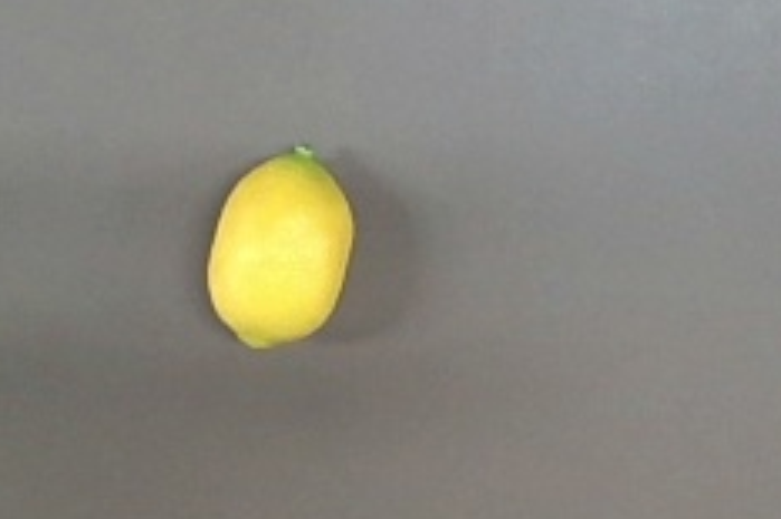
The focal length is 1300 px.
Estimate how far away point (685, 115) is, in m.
0.62
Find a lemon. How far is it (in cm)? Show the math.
Position in the image: (279, 252)
Edge pixels: (257, 347), (306, 149)
Span in the image = √((306 - 257)² + (347 - 149)²) = 204 px
Actual span ≈ 9.3 cm
Distance from the camera = focal length · actual span / span in the image = 1300 · 9.3 / 204 = 59.3 cm
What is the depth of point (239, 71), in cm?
61.5
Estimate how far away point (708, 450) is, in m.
0.64
